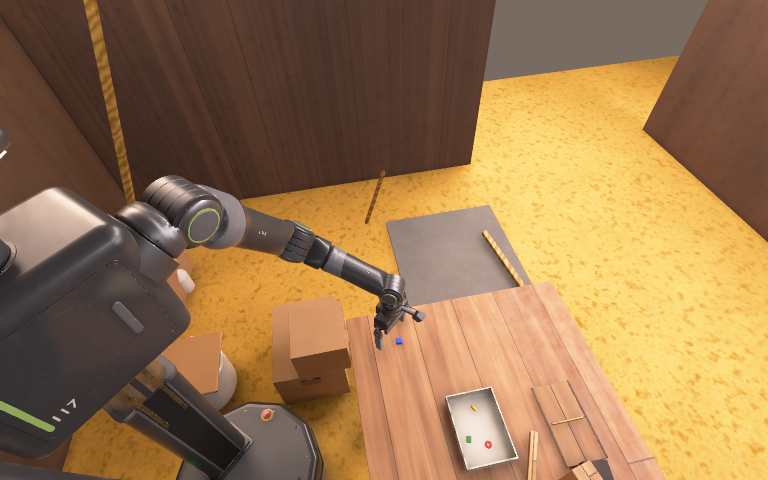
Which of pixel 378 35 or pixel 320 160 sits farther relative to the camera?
pixel 320 160

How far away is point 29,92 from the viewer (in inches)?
74.52

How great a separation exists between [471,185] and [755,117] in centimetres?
165.0

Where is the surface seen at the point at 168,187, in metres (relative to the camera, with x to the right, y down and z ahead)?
(-0.342, -0.083, 0.638)

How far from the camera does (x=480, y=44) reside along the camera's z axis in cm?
231.1

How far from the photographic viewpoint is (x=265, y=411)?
1.57m

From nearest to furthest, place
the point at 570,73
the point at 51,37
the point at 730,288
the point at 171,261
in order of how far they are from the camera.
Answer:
1. the point at 171,261
2. the point at 51,37
3. the point at 730,288
4. the point at 570,73

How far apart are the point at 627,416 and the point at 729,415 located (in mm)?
1149

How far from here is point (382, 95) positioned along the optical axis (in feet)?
7.96

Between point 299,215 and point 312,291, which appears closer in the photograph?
point 312,291

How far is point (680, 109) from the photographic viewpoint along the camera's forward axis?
2.81 meters

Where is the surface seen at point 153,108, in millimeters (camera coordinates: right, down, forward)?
(-1275, -727, 2221)

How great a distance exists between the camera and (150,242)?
1.951ft

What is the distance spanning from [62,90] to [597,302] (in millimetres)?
3008

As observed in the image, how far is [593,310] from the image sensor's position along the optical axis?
6.958 feet

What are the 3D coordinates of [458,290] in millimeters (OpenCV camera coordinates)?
(410, 278, 2211)

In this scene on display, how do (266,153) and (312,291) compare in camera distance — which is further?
(266,153)

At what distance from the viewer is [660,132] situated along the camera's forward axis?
3.01 m

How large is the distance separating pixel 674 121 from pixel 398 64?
2080 mm

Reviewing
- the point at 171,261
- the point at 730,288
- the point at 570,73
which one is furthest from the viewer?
the point at 570,73

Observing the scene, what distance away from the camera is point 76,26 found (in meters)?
1.87

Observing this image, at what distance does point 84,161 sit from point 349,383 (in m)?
1.90

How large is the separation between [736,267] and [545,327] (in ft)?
5.96
